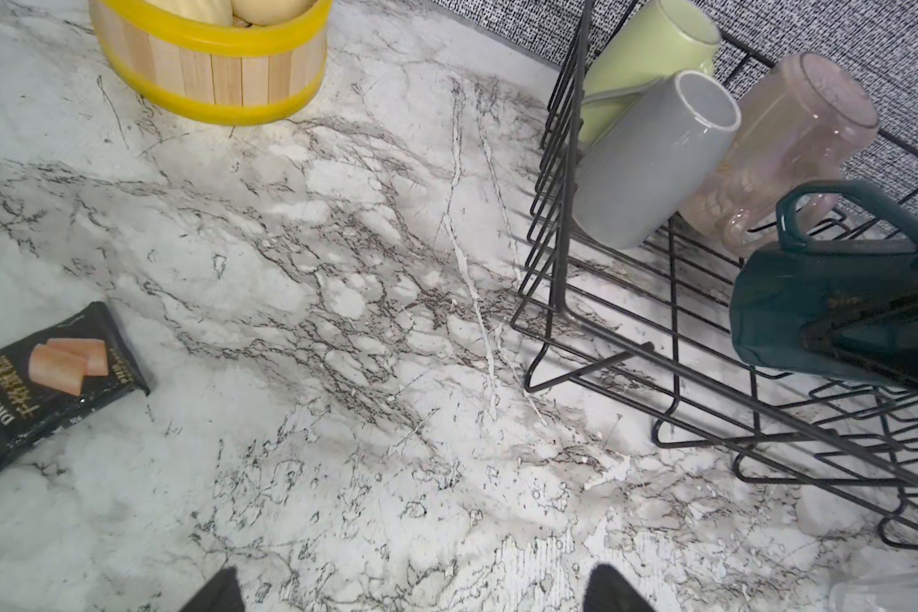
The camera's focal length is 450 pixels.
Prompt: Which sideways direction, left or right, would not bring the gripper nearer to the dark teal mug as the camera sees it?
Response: Left.

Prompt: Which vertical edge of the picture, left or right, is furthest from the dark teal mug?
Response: Left.

